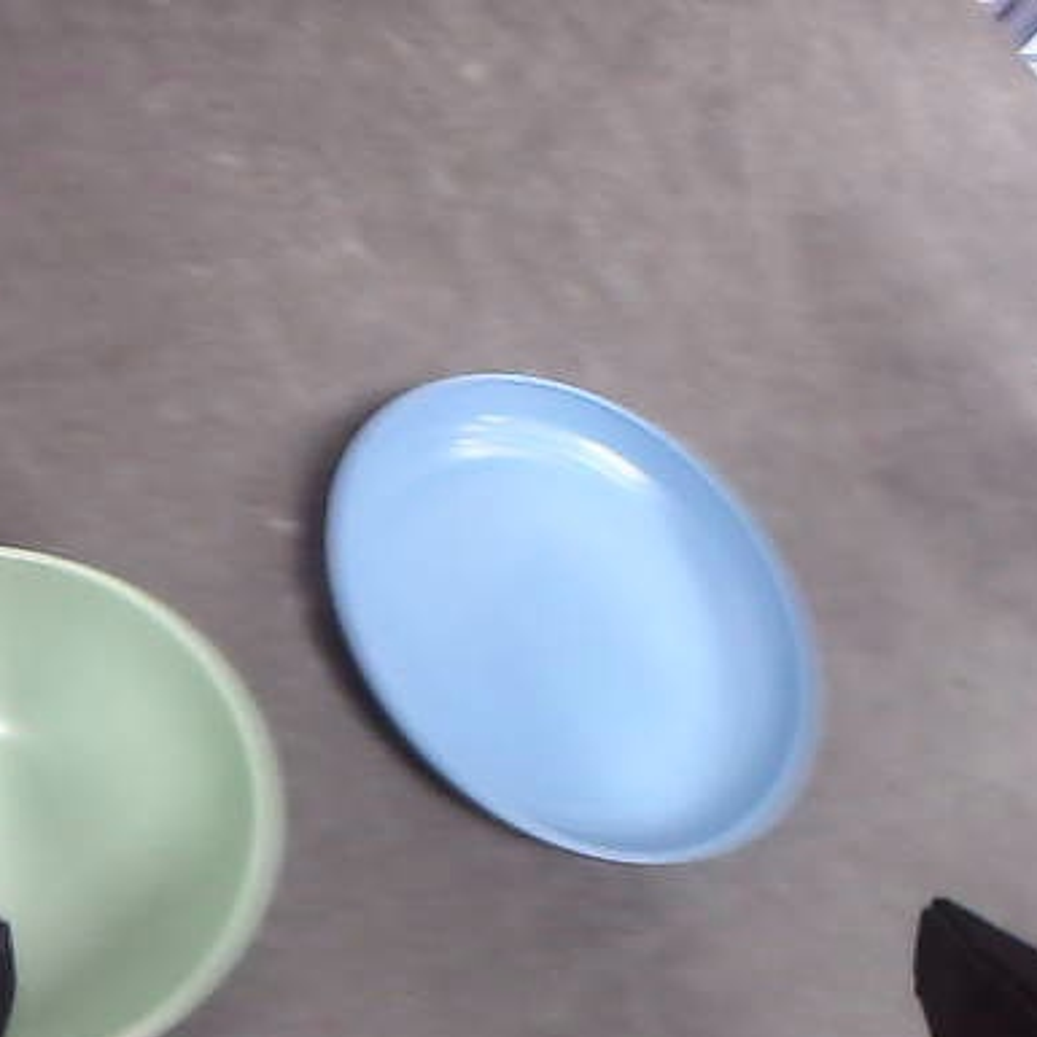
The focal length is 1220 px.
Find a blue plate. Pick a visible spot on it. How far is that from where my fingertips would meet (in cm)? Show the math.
Where the fingertips would meet: pixel (479, 941), depth: about 12.3 cm
Blue plate: pixel (566, 612), depth: about 47.2 cm
Forward = object depth - fingertip depth = 47.2 - 12.3 = 34.9 cm
Right of the fingertips: about 3.7 cm
Down from the fingertips: about -4.3 cm
Total distance = sqrt(forward^2 + right^2 + down^2) = sqrt(34.9^2 + 3.7^2 + (-4.3)^2) = 35.4 cm
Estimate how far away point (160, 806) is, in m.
0.349
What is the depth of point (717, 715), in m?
0.479
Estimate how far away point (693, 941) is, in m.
0.433
